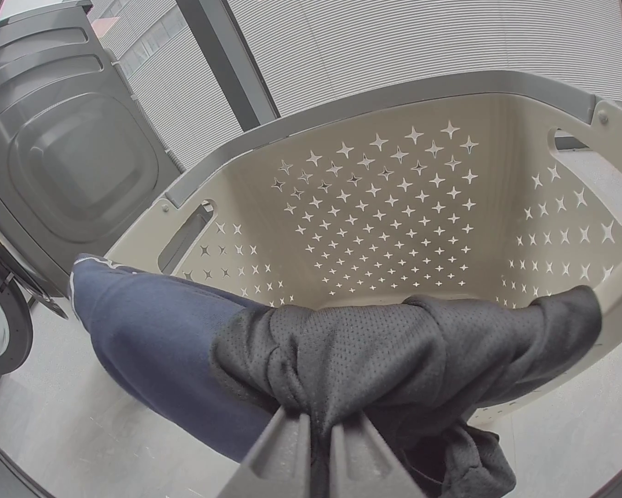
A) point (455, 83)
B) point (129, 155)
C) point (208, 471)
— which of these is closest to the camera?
point (455, 83)

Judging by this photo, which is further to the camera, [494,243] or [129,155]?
[129,155]

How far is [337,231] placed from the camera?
355 mm

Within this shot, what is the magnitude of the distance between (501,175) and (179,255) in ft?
1.187

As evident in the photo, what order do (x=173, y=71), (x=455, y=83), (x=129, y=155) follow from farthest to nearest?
(x=173, y=71) → (x=129, y=155) → (x=455, y=83)

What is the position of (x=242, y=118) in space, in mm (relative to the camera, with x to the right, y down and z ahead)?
(-212, -404, 675)

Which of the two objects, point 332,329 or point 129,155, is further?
point 129,155

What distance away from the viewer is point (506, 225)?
0.794 ft

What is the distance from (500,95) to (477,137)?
5.2cm

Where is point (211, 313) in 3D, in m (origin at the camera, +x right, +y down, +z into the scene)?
(-0.042, 0.027, 0.095)

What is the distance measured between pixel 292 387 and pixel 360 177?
0.266m

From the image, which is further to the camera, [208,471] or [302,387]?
[208,471]

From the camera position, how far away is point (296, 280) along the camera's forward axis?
410 millimetres

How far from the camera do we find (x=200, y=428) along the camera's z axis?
0.304 feet

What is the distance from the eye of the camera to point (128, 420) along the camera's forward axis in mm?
422

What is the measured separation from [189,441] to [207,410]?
1.465ft

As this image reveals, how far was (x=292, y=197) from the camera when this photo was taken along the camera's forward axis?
0.327 m

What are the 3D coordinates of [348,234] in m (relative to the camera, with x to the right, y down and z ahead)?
(0.056, -0.022, 0.355)

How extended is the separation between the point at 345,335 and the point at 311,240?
305mm

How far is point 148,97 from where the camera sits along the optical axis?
2.432ft

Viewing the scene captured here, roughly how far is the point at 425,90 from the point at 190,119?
86.8 cm

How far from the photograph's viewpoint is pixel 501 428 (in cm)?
21.3

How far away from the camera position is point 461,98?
195mm
